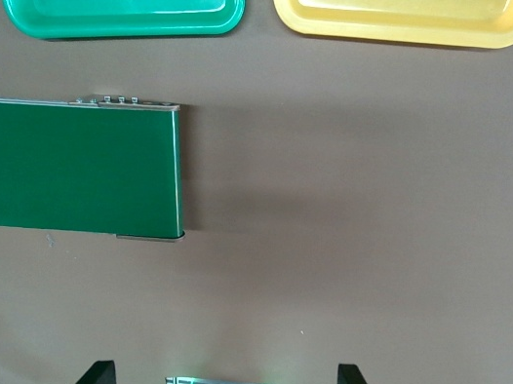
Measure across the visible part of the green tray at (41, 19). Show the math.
True size ≈ 24.2 cm
Edge pixels: (12, 19), (239, 19)
Size in pixels = 239 - 12 = 227 px
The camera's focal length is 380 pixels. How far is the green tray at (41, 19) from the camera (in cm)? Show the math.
Distance = focal length * true size / size in pixels = 380 * 24.2 / 227 = 40.5 cm
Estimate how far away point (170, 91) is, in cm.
44.6
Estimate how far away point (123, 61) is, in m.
0.434
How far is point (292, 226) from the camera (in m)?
0.520
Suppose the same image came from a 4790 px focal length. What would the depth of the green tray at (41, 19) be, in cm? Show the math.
Distance = focal length * true size / size in pixels = 4790 * 24.2 / 227 = 510.7 cm
